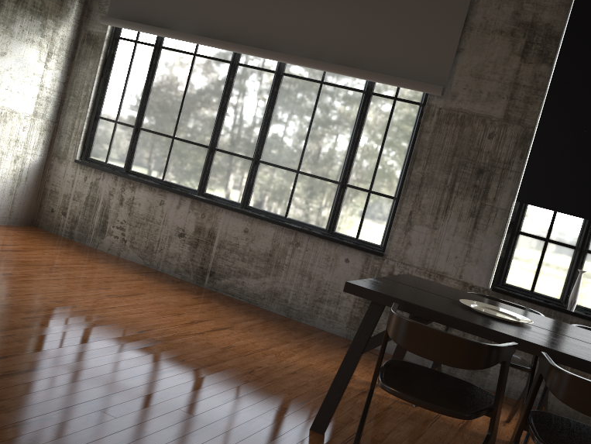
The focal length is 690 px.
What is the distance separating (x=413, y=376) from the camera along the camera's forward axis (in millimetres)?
4128

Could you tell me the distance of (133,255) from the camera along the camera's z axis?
854cm

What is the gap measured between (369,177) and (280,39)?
1870 mm

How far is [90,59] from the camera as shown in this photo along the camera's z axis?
892 cm

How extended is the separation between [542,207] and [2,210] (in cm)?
635

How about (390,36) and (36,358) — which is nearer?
(36,358)

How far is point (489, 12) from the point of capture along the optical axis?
6904 millimetres

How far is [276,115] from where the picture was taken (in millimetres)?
7943

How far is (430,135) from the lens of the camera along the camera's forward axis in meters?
7.10

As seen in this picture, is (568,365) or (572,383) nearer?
(572,383)

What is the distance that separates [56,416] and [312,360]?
281 centimetres

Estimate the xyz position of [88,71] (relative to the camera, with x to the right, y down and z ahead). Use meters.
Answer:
(-2.63, -1.91, 8.93)

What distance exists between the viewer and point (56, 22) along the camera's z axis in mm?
8611

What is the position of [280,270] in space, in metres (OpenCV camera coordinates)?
(-0.17, 0.55, 7.73)

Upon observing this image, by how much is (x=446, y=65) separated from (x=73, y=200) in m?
4.97

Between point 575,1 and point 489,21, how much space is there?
2.73 ft

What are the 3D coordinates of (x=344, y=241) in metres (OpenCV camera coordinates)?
(0.53, 0.21, 7.44)

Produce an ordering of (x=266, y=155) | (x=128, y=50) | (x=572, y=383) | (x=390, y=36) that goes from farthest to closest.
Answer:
(x=128, y=50), (x=266, y=155), (x=390, y=36), (x=572, y=383)

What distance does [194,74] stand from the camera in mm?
8413

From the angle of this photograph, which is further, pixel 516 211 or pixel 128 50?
pixel 128 50

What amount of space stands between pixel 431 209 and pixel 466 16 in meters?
2.02

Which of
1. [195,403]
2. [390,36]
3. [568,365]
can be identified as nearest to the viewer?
[568,365]

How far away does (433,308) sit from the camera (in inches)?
168
